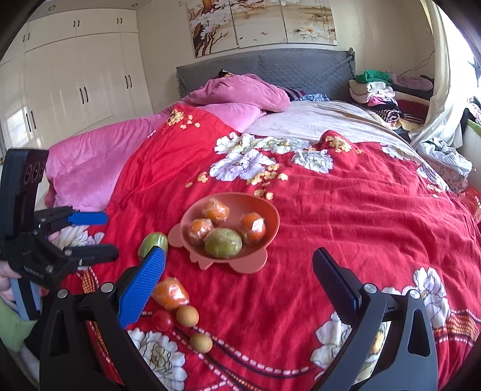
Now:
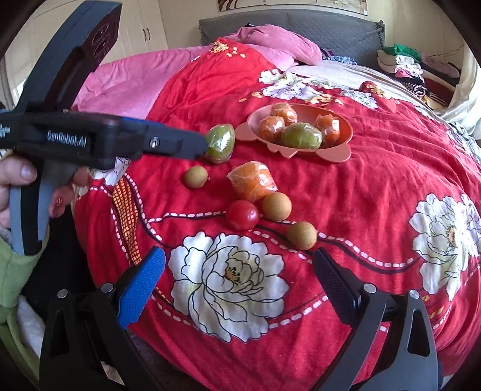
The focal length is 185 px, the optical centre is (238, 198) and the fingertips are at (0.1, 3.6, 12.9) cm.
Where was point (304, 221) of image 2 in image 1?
[206, 331]
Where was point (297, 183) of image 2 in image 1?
[209, 294]
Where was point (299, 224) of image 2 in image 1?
[201, 333]
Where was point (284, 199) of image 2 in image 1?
[192, 312]
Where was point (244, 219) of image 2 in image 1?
[163, 325]
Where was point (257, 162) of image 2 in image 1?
[171, 281]
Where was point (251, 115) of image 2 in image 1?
[187, 212]
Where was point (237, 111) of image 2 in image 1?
[178, 204]
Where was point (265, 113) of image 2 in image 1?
[199, 210]
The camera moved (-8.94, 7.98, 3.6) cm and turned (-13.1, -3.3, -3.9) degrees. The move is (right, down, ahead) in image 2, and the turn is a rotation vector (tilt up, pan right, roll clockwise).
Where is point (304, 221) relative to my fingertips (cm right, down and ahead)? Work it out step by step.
Same point in image 1: (206, 331)
Lens distortion: too large to triangulate
Estimated depth ≈ 14.1 cm
Right of the camera ≈ 5.4 cm
Down from the camera ≈ 1.9 cm
Offset = (right, down, depth) - fingertips = (5.4, 1.9, 14.1) - (0.1, 3.6, 12.9) = (5.3, -1.7, 1.2) cm
Between the fingers? no
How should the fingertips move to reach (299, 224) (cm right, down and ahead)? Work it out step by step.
Same point in image 1: (201, 333)
Lens distortion: too large to triangulate
Estimated depth ≈ 14.0 cm
Right of the camera ≈ 4.8 cm
Down from the camera ≈ 2.1 cm
Offset = (right, down, depth) - fingertips = (4.8, 2.1, 14.0) - (0.1, 3.6, 12.9) = (4.7, -1.5, 1.1) cm
Between the fingers? maybe
